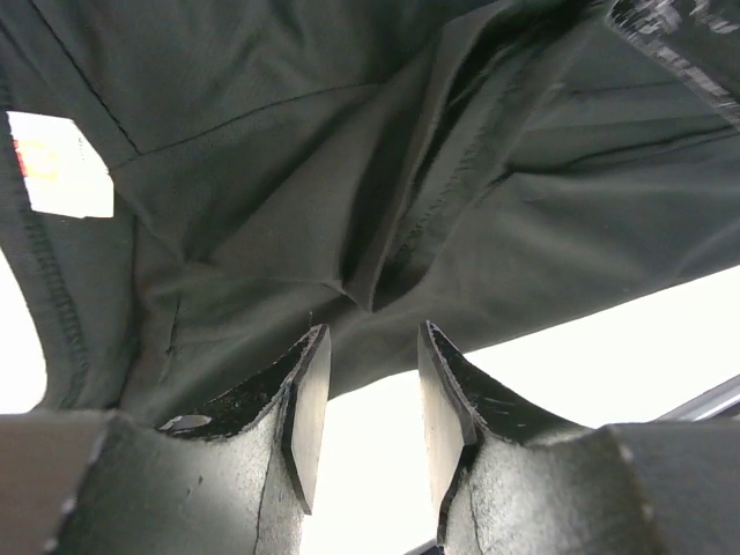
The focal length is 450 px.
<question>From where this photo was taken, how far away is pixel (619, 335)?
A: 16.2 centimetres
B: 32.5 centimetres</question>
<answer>B</answer>
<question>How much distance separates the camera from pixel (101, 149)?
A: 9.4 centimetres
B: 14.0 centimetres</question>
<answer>B</answer>
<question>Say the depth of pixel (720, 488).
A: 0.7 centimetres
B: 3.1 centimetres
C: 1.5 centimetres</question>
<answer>B</answer>
